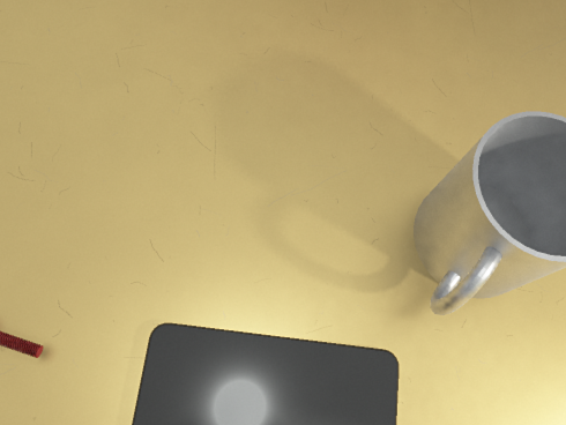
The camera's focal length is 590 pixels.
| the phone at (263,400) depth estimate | 36.8 cm |
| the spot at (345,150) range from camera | 43.6 cm |
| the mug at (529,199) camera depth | 41.1 cm |
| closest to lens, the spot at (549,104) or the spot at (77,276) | the spot at (77,276) |
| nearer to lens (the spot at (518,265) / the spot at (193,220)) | the spot at (518,265) |
